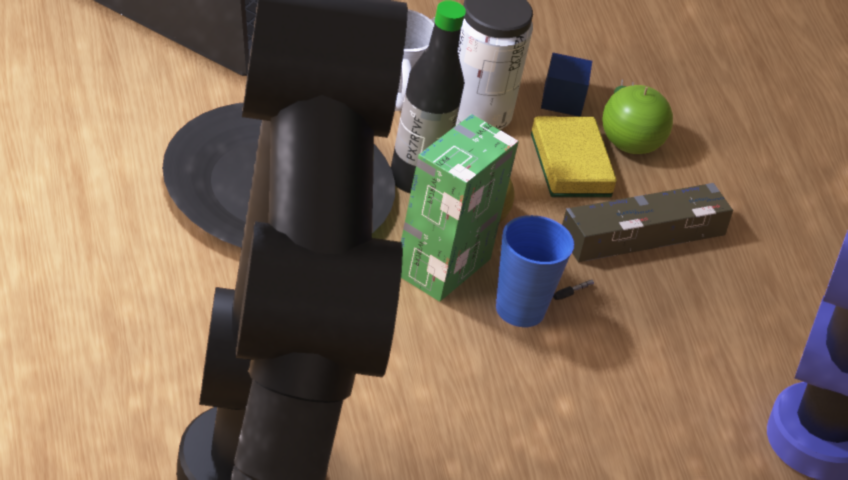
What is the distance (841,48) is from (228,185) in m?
0.82

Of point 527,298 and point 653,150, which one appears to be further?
point 653,150

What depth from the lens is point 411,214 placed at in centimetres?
267.6

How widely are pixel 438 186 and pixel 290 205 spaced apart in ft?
1.99

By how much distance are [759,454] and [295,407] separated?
0.73 meters

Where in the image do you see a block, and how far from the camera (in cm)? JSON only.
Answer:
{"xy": [566, 84], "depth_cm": 295.4}

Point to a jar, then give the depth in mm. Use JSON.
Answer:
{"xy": [493, 58], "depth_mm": 2852}

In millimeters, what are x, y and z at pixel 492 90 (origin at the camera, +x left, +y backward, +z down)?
(-75, -2883, -165)

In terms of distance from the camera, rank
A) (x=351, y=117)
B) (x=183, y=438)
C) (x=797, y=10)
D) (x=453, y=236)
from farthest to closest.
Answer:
1. (x=797, y=10)
2. (x=453, y=236)
3. (x=183, y=438)
4. (x=351, y=117)

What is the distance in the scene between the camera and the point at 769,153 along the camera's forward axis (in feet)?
9.80

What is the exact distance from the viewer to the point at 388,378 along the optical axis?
8.596 feet

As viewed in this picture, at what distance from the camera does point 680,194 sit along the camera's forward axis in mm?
2847

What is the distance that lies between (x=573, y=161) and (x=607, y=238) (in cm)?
12.8

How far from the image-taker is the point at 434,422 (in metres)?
2.58

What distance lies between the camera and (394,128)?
9.559ft

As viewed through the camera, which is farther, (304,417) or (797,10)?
(797,10)

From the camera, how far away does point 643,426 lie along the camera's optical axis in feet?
8.62

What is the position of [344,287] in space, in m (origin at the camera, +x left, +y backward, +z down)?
(0.061, -2.016, 0.037)

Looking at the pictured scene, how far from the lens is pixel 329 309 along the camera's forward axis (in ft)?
6.61
